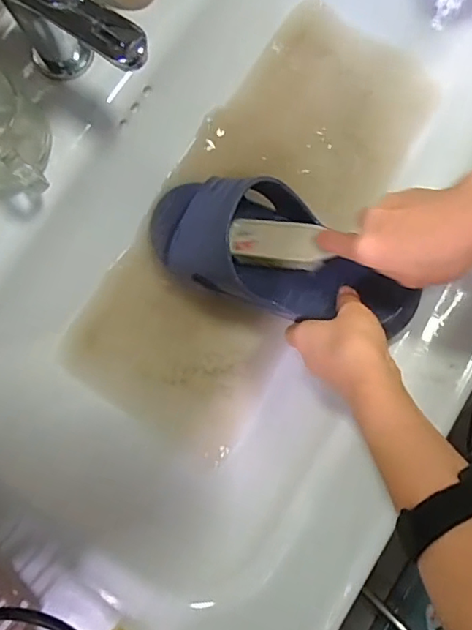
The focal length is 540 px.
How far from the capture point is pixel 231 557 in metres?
0.435

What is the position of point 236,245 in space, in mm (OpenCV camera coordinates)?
(1, -65, 495)

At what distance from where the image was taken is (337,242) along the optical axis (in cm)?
43.5

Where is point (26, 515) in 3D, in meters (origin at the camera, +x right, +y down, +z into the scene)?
(-0.159, 0.152, 0.440)

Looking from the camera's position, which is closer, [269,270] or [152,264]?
[269,270]

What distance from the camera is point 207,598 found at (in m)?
0.428

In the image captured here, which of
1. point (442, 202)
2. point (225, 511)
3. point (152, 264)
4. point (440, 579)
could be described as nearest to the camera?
point (440, 579)

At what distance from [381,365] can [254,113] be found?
0.345 m

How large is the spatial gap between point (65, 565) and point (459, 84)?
576 millimetres

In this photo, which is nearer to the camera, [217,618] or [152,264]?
[217,618]

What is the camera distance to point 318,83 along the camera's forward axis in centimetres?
58.1

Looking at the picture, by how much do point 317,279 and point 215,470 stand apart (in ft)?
0.645

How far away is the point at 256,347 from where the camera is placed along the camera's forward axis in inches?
21.27

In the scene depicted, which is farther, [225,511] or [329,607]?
[225,511]

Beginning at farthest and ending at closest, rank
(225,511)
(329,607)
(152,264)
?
1. (152,264)
2. (225,511)
3. (329,607)

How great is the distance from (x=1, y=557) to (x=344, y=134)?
49.9cm

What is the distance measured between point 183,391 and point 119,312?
10.5 centimetres

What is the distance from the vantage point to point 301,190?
0.570 metres

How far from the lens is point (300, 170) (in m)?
0.572

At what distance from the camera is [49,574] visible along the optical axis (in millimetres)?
431

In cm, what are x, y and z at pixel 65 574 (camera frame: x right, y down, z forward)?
(-12.7, 19.3, 43.3)

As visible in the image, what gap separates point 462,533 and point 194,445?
285 mm

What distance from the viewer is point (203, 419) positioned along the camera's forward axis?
0.534 metres
